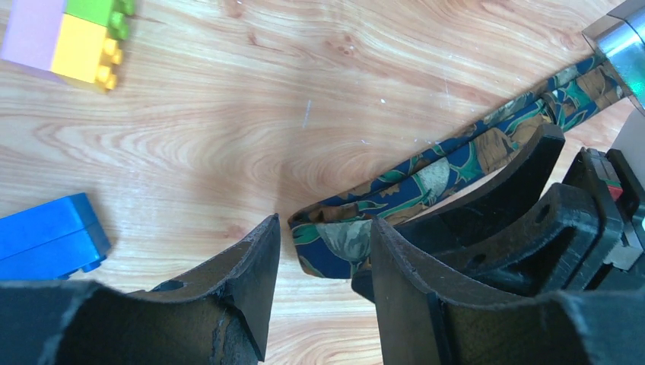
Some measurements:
**Question:** Which of the gripper's sides, right or left, faces the blue block at [61, 217] from the wrist camera's view?
[A] left
[B] right
**Answer:** A

**Question:** Turning the camera which way, left or right, would succeed in moving the fabric at [565, 100] toward the centre of the frame?
[A] right
[B] left
**Answer:** A

